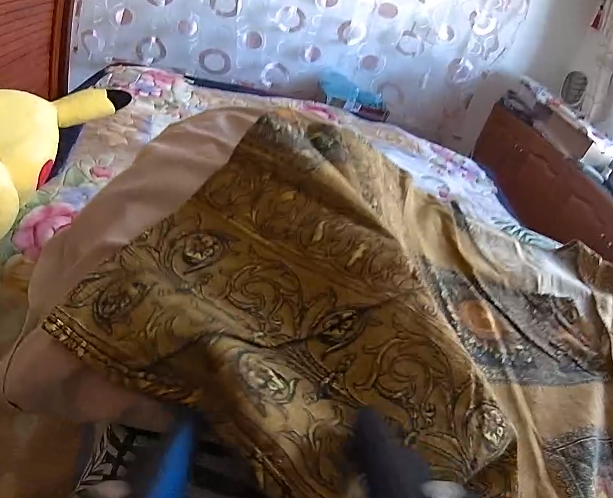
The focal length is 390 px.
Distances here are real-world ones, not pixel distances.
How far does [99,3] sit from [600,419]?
217.9 centimetres

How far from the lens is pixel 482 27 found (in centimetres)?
172.9

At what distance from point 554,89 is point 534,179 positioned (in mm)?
812

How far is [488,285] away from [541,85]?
2.253 meters

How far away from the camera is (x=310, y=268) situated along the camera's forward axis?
5.87 inches

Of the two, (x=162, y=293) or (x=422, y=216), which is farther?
(x=422, y=216)

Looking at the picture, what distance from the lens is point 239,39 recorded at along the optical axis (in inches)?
67.64

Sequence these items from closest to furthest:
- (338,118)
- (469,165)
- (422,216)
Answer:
1. (422,216)
2. (338,118)
3. (469,165)

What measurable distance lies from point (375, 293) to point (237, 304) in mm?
50

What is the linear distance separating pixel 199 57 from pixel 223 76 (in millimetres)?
162

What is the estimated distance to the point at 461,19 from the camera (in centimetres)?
170.7

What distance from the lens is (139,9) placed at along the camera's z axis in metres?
1.526

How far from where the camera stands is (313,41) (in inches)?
70.05

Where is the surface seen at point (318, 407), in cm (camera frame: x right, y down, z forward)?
(0.4, 4.8, 11.4)

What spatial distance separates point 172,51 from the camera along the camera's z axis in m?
1.695

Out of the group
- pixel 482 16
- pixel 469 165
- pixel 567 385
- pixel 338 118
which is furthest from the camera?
pixel 482 16

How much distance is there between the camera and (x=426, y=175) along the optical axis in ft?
3.948

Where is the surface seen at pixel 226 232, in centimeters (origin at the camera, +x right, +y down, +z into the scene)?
(-3.2, -0.7, 15.8)

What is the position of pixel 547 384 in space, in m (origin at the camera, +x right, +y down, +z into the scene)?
(0.154, 0.077, 0.204)

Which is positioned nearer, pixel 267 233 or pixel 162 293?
pixel 162 293

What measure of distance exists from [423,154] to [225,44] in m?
1.097

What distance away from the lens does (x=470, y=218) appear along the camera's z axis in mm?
335

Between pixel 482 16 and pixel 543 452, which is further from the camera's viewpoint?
pixel 482 16
